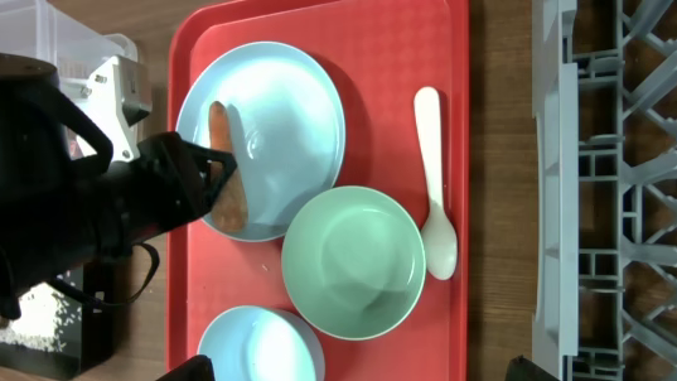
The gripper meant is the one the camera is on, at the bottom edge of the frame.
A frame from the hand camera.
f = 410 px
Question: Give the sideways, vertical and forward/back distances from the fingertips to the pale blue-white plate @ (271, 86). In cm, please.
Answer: left: 8.7 cm / up: 3.0 cm / forward: 34.4 cm

